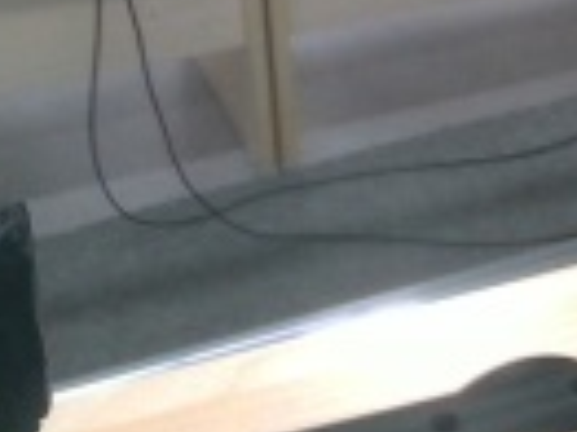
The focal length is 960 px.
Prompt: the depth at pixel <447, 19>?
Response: About 2.05 m

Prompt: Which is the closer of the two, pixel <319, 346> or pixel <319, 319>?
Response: Pixel <319, 346>

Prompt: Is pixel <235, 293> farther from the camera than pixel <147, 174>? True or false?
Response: False

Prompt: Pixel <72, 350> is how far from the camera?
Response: About 1.36 m

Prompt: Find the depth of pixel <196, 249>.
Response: About 1.51 m

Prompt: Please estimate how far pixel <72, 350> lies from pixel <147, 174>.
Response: About 0.40 m

